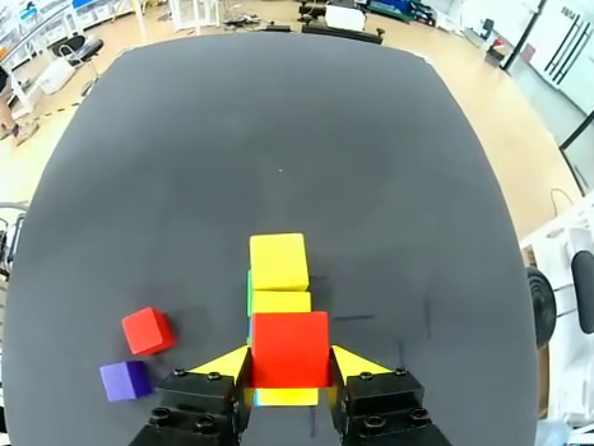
Q: How wide is the held red cube where the fingers would close on it? In centimetres, please.
A: roughly 3.1 cm
Q: Need depth of the held red cube from the camera. In centimetres, please.
A: 10.0 cm from the camera.
